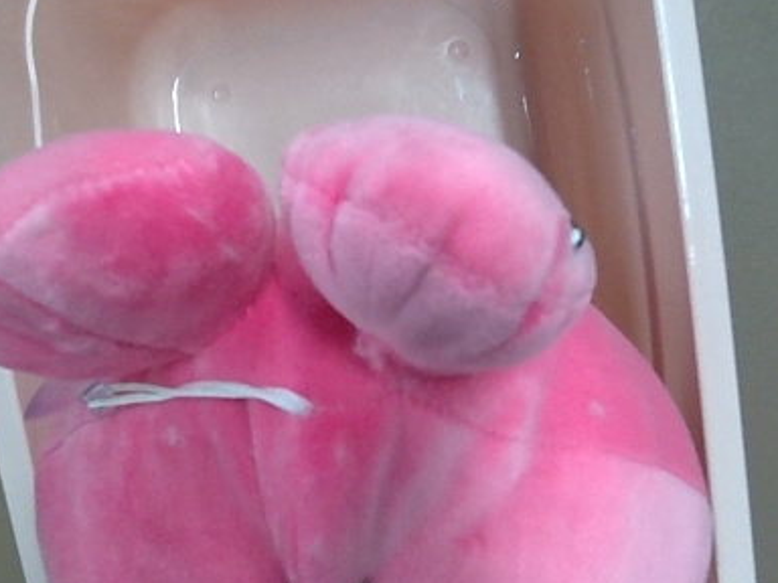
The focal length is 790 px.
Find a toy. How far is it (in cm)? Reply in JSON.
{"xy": [363, 381], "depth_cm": 17.2}
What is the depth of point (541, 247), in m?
0.160
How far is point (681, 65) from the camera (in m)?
0.227
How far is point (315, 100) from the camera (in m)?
0.374
